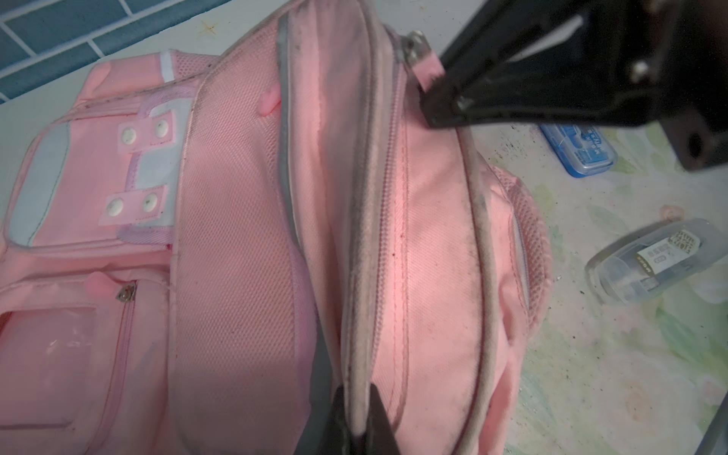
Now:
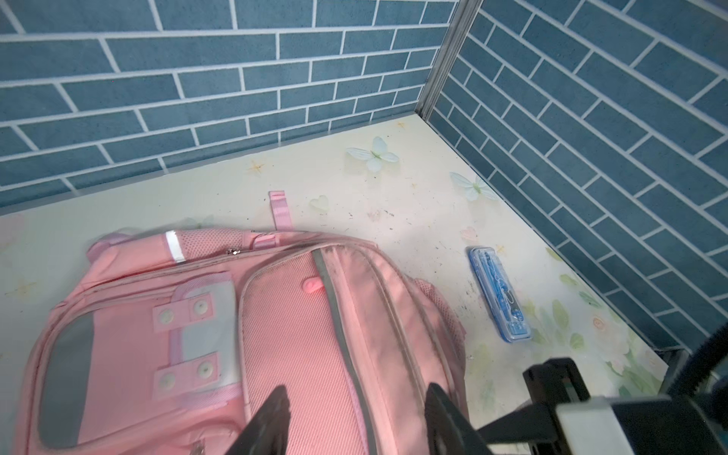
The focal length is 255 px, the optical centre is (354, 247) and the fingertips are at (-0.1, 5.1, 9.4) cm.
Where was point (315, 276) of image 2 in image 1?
[275, 75]
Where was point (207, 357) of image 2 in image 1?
[155, 189]
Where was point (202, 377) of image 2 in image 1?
[145, 209]
